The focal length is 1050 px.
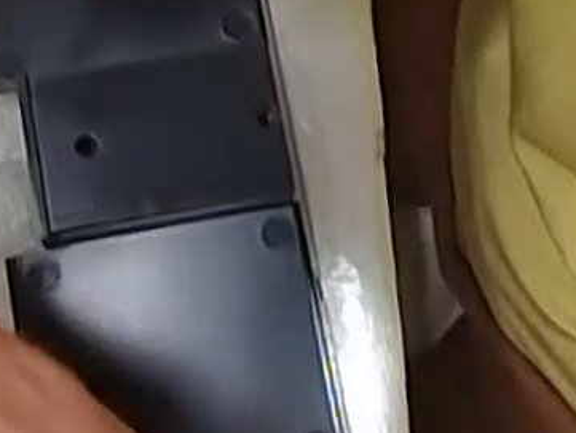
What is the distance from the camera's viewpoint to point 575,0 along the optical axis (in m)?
0.255

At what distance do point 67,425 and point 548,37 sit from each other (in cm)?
16.6

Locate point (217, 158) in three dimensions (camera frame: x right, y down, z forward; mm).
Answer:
(-16, -13, 239)

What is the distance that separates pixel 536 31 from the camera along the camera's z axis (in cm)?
27.4

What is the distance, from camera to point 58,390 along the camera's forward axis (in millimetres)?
161

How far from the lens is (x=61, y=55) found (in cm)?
24.9

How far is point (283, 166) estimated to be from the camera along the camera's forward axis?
0.240m

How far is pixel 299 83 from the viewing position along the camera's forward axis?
0.894 feet

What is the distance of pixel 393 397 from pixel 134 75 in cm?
10.4

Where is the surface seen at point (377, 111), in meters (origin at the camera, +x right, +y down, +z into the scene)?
(0.023, -0.028, 0.276)

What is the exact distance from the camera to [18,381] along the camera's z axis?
0.525ft

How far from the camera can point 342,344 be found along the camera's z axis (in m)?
0.268

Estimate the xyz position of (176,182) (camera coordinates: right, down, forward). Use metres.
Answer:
(-0.026, -0.008, 0.237)

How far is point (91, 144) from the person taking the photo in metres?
0.234
